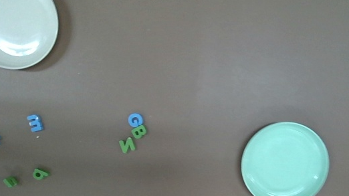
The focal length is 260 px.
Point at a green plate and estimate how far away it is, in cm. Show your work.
Position in the image: (285, 165)
Edges: (254, 134), (315, 195)
Size in pixels = sqrt((315 - 254)^2 + (195 - 134)^2) = 86 px
True size: about 20.1 cm
Distance from the camera = focal length * true size / size in pixels = 260 * 20.1 / 86 = 60.8 cm
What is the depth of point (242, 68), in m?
0.580
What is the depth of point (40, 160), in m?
0.603
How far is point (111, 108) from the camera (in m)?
0.590
